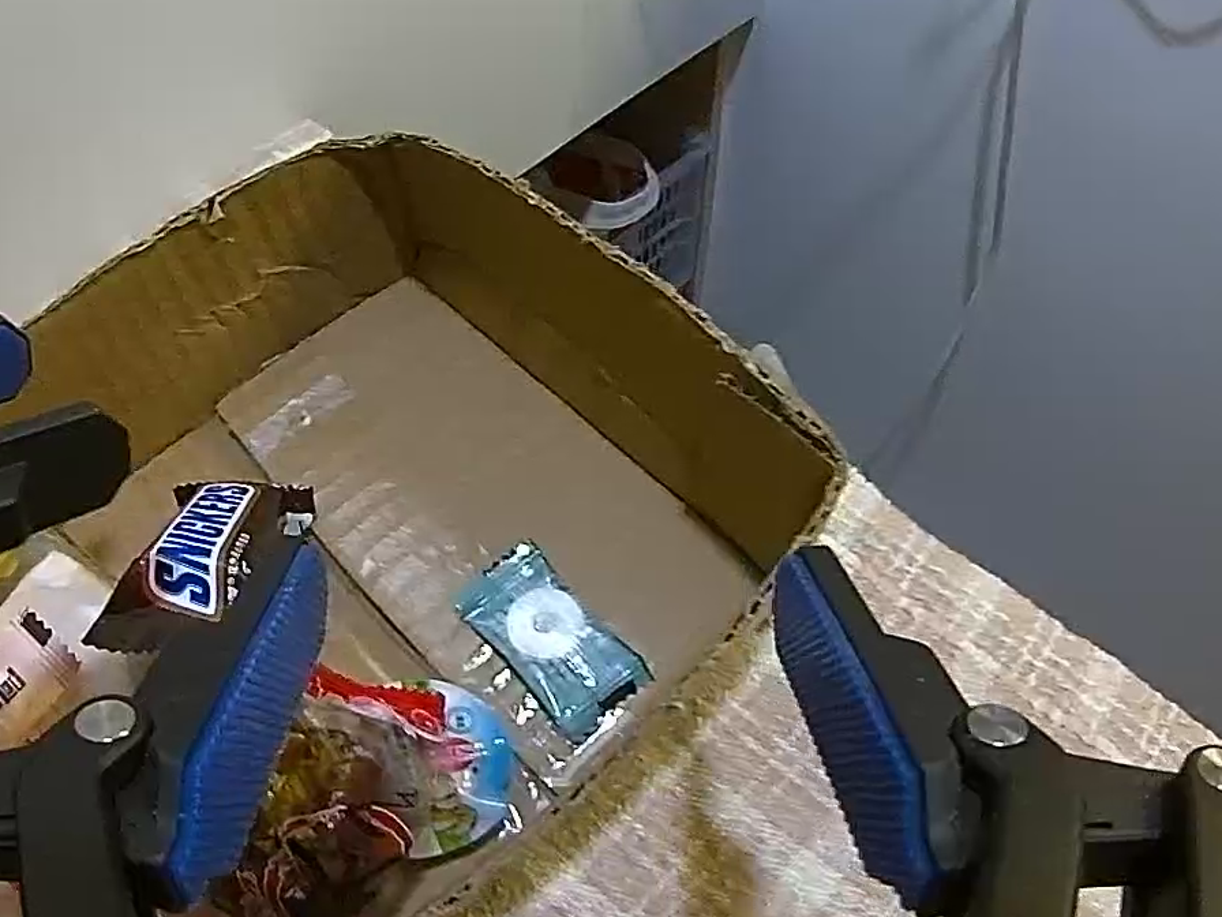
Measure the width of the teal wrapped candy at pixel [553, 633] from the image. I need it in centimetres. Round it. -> 2cm.
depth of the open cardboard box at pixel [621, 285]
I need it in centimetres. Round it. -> 19cm.
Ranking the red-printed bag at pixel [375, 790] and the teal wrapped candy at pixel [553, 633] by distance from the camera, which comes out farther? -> The teal wrapped candy.
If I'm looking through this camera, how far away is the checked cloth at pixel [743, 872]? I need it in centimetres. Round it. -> 16cm.
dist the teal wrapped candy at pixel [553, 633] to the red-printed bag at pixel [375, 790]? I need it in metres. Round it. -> 0.06m.
